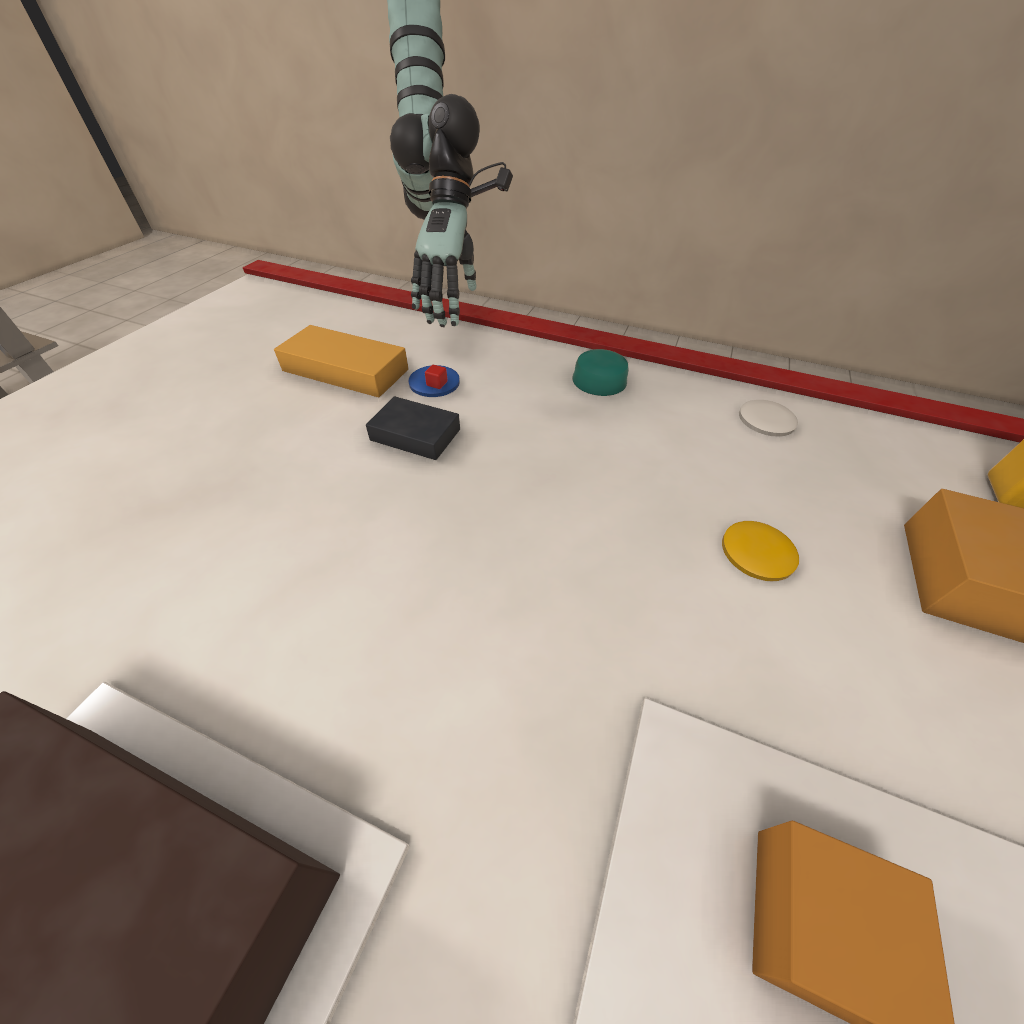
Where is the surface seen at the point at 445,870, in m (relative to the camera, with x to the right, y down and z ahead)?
(-0.059, 0.318, 0.407)

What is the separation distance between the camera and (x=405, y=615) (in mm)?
572

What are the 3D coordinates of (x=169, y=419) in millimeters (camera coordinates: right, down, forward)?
(-611, -165, 819)

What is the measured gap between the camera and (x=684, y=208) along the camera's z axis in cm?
224.1

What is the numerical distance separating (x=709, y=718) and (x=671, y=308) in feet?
8.486

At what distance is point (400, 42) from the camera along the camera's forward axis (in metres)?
0.878

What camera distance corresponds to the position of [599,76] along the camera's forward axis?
2028 millimetres

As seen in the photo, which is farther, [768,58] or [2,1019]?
[768,58]

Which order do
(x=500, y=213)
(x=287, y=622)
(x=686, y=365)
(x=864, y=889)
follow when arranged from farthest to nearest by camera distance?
(x=500, y=213), (x=686, y=365), (x=287, y=622), (x=864, y=889)

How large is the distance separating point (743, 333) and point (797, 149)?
31.74 inches

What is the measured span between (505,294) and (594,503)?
2.591m

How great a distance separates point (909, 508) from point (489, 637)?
677mm

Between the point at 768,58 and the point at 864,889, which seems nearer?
the point at 864,889

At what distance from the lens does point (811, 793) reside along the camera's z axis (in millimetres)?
440

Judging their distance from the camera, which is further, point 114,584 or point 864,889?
point 114,584

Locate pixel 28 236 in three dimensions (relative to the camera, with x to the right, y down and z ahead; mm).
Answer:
(-3097, -1764, 2942)

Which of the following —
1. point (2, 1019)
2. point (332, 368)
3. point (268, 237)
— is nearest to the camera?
point (2, 1019)

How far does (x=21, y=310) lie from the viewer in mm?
2728

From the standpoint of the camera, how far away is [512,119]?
2.257 meters

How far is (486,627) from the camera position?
0.563 meters

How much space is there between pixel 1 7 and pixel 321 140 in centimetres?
186.8

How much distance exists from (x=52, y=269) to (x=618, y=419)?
425.1 centimetres

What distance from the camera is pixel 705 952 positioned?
1.200ft
